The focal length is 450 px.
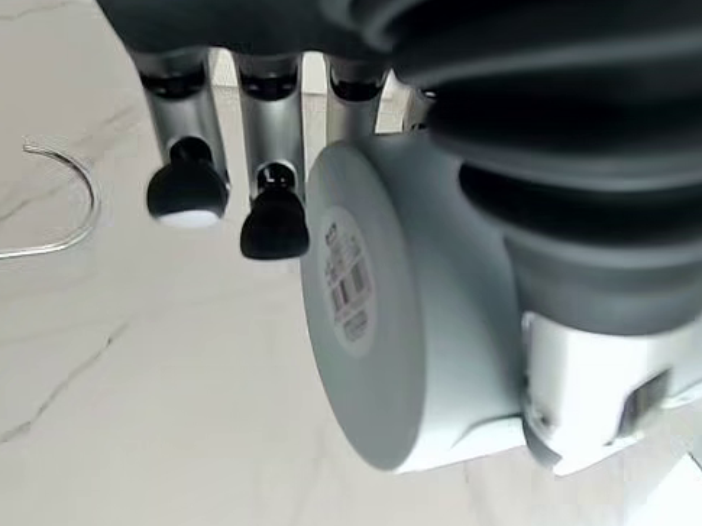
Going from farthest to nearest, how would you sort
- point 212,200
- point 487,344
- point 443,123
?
point 212,200 → point 487,344 → point 443,123

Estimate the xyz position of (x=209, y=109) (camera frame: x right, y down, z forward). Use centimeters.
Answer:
(-3.7, -4.0, 11.7)

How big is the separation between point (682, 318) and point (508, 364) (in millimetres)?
33

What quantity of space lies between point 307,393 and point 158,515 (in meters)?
0.293

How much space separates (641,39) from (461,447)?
0.083 m

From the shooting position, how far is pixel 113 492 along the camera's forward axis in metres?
0.613

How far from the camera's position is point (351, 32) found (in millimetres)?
81

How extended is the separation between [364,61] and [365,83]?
0.018 metres

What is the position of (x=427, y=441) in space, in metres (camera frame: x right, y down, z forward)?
(0.016, 0.039, 0.096)

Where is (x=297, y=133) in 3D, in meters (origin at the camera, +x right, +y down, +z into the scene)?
(-0.016, -0.038, 0.132)

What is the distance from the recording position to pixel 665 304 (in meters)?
0.063

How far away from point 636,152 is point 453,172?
47 mm

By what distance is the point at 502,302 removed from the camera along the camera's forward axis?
89mm

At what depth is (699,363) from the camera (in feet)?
0.308

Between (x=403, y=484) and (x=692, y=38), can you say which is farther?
(x=403, y=484)

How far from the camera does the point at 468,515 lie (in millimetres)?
817

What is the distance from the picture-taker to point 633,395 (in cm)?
7.9

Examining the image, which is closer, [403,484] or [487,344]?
[487,344]

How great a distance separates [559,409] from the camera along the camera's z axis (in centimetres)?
8.4

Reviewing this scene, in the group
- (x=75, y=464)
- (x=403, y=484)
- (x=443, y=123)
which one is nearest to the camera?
(x=443, y=123)

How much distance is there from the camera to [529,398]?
0.299 ft

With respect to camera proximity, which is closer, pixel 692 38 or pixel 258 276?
pixel 692 38
